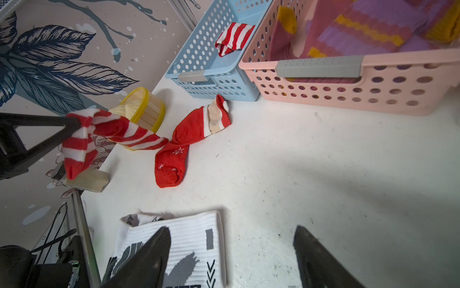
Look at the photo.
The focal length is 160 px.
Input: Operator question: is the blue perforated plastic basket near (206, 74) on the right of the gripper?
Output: No
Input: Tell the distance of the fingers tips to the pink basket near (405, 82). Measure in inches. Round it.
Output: The pink basket near (405, 82) is 7 in away.
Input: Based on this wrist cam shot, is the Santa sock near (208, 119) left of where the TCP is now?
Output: Yes
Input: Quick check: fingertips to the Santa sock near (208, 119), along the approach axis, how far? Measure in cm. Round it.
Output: Something like 25 cm.
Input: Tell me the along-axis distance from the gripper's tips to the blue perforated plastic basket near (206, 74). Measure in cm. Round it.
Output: I'd say 21 cm.
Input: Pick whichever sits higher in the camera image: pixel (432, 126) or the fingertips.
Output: Pixel (432, 126) is higher in the camera image.
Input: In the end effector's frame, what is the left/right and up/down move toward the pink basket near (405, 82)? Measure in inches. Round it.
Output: The gripper should go 6 in to the right and 3 in up.
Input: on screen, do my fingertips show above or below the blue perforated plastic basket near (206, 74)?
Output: In the photo, the fingertips are below the blue perforated plastic basket near (206, 74).
